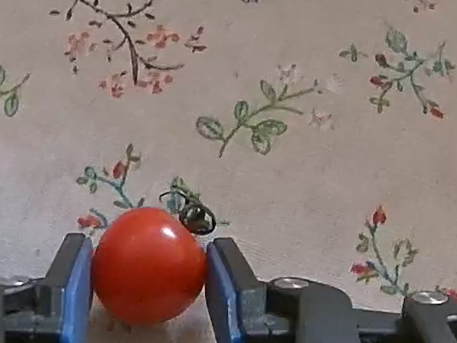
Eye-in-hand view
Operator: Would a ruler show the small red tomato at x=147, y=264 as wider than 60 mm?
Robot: no
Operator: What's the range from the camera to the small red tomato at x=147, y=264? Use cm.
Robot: 13.3
